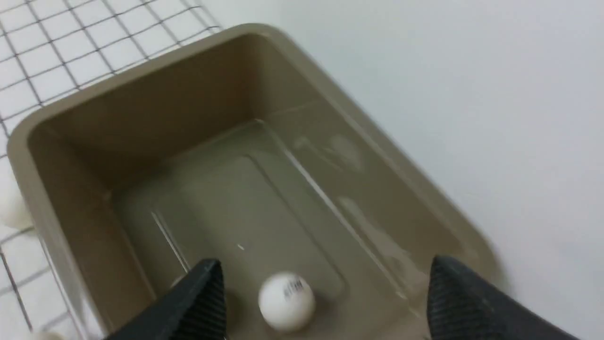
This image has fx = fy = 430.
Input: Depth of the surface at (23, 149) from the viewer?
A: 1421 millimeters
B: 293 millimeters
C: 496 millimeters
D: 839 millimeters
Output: B
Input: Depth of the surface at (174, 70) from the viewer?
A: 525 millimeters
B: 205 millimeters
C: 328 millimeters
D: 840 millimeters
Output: C
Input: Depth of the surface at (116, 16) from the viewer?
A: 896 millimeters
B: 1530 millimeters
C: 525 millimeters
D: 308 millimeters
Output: C
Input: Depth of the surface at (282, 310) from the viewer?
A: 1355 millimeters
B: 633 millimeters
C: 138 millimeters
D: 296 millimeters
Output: D
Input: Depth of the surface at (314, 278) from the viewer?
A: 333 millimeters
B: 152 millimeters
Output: A
